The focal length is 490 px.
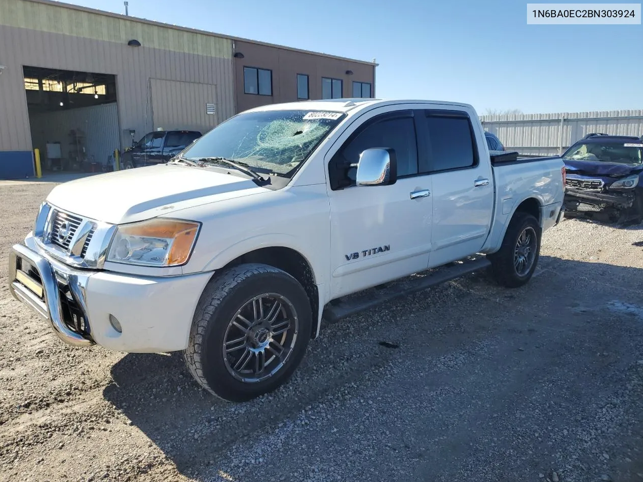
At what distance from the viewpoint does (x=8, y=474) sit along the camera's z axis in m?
2.53

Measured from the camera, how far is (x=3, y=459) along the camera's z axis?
2631 millimetres

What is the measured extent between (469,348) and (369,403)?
4.30 ft

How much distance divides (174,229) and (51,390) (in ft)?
5.01

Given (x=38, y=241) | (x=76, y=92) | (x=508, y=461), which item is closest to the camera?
(x=508, y=461)

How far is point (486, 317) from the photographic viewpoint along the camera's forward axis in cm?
487

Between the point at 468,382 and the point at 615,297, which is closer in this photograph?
the point at 468,382

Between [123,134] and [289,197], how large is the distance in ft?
73.2

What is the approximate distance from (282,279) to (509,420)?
5.59ft

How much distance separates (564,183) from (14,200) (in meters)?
12.3

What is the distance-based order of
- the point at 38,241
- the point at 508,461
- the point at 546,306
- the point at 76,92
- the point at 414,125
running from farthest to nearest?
the point at 76,92 > the point at 546,306 > the point at 414,125 > the point at 38,241 > the point at 508,461

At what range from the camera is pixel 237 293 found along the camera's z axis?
2960mm

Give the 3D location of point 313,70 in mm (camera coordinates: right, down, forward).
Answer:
(-499, -10546, 30339)

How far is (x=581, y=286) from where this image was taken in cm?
585

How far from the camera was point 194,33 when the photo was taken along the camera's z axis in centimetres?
2445

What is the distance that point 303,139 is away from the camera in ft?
12.3

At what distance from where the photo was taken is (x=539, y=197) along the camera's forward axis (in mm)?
5791

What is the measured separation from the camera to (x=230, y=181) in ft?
11.0

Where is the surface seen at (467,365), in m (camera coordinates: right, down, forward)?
(1.15, 0.98, 3.86)

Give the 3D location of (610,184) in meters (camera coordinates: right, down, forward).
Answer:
(5.59, -1.10, 9.53)

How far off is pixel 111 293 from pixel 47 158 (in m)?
28.0

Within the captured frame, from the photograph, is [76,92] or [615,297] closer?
[615,297]

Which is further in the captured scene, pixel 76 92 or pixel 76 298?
pixel 76 92
